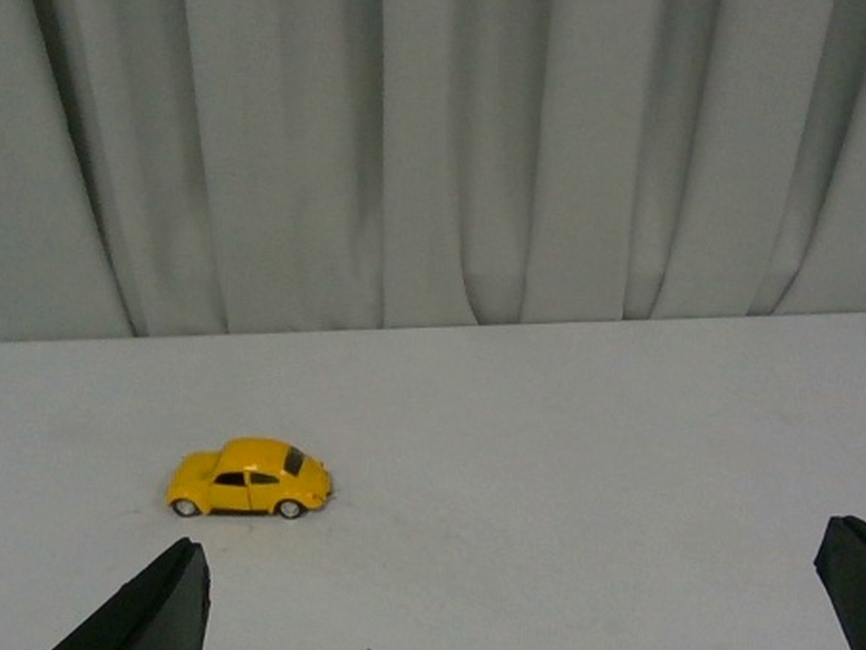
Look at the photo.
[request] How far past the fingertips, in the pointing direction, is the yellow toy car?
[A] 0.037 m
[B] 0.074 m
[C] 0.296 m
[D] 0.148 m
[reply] C
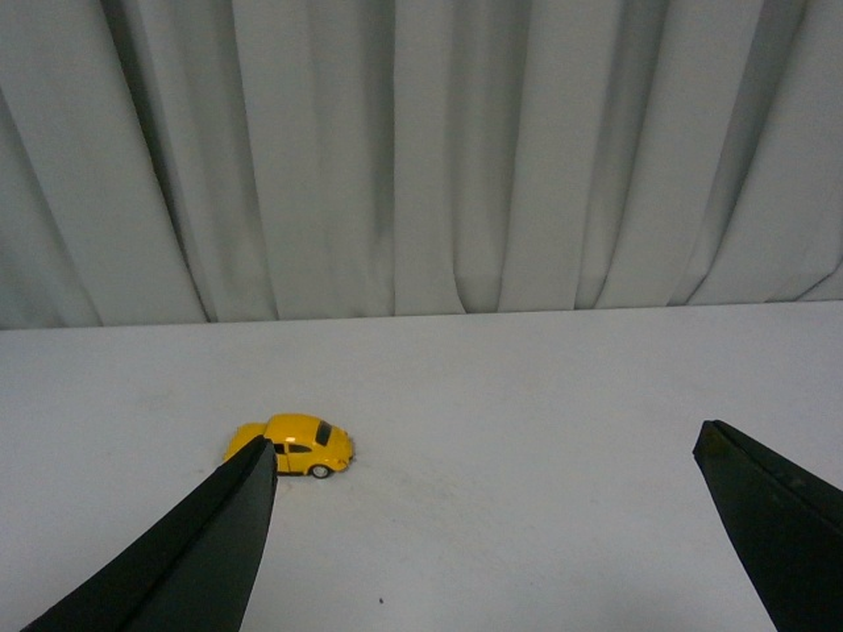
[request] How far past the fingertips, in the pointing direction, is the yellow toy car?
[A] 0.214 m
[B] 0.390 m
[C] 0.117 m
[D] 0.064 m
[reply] A
